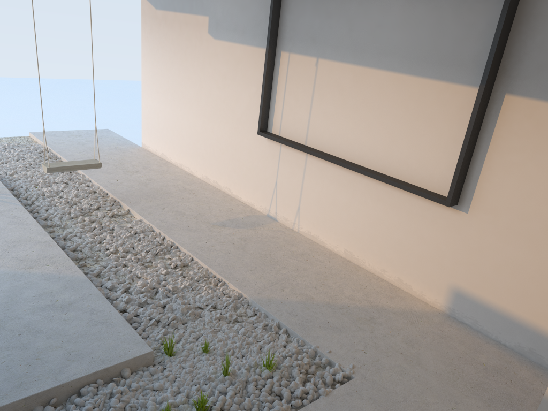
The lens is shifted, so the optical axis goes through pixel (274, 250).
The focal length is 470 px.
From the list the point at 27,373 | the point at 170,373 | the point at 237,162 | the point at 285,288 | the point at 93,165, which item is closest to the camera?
the point at 27,373

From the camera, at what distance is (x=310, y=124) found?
3878 mm

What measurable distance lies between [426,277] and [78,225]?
278 centimetres

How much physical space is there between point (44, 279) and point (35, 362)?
0.81 m

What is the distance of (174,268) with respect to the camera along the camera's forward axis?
11.6 ft

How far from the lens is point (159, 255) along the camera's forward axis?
366 centimetres

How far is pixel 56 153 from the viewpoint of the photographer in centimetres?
559

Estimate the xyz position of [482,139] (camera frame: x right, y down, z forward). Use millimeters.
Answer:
(1264, -668, 2864)

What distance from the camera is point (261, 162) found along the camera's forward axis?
4.47m

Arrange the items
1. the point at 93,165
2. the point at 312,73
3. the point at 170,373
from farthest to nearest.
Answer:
the point at 93,165, the point at 312,73, the point at 170,373

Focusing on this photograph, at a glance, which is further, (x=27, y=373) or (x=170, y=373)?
(x=170, y=373)

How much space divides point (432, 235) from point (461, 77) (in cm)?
103

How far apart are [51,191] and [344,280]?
2.93 m

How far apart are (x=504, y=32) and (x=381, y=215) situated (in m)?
1.41

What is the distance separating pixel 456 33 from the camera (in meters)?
2.83

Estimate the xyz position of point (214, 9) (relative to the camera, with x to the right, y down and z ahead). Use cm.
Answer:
(-57, -231, 453)

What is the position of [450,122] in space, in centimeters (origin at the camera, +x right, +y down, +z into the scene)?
(111, -80, 297)

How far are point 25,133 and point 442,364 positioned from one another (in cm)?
867

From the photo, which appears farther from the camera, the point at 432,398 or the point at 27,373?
the point at 432,398

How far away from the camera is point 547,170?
2627 millimetres

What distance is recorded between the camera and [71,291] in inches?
113

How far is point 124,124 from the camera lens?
10.3 meters
